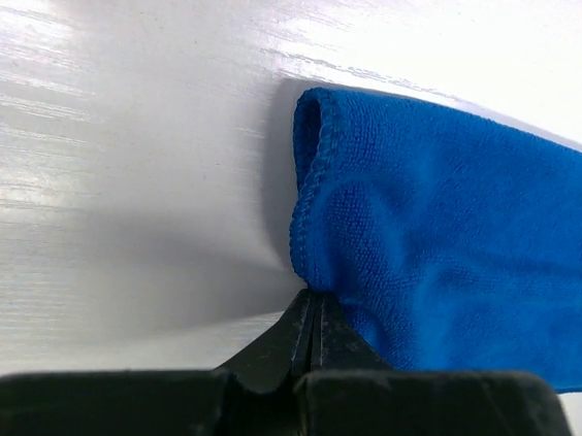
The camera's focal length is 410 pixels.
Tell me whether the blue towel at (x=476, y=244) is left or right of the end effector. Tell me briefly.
Going by the photo, right.
